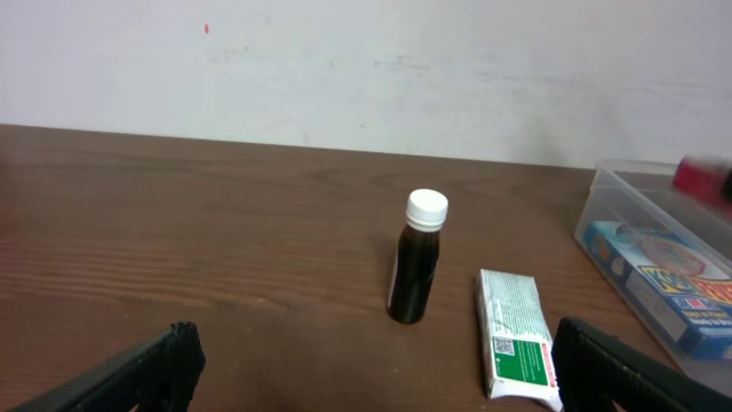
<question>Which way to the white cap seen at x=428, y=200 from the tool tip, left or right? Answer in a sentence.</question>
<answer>For alignment with the white cap seen at x=428, y=200, the direction of travel is right.</answer>
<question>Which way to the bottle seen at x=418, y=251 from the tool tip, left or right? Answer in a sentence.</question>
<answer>For alignment with the bottle seen at x=418, y=251, the direction of travel is right.</answer>
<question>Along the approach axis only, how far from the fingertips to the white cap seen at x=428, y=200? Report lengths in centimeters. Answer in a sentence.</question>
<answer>Only counting the approach direction, the white cap seen at x=428, y=200 is forward of the fingertip plane by 17.5 cm.</answer>
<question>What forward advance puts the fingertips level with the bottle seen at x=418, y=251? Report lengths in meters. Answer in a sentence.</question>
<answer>Depth-wise, along the approach, the bottle seen at x=418, y=251 lies in front of the fingers by 0.167 m.</answer>
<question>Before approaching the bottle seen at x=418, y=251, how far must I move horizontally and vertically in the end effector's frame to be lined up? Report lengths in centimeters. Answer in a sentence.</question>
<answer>To line the gripper up with the bottle seen at x=418, y=251 in its own frame, it should move 3.7 cm right and 8.1 cm down.</answer>
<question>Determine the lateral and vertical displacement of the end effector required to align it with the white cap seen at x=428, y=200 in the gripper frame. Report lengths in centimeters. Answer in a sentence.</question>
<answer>To center the white cap seen at x=428, y=200 on the tool axis, the gripper moves 4.3 cm right and 4.3 cm down.</answer>
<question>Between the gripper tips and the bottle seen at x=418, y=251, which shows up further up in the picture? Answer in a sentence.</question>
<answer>In the picture, the bottle seen at x=418, y=251 appears further up.</answer>
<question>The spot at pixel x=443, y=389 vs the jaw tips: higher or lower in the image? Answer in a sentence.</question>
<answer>The spot at pixel x=443, y=389 is lower in the image.</answer>
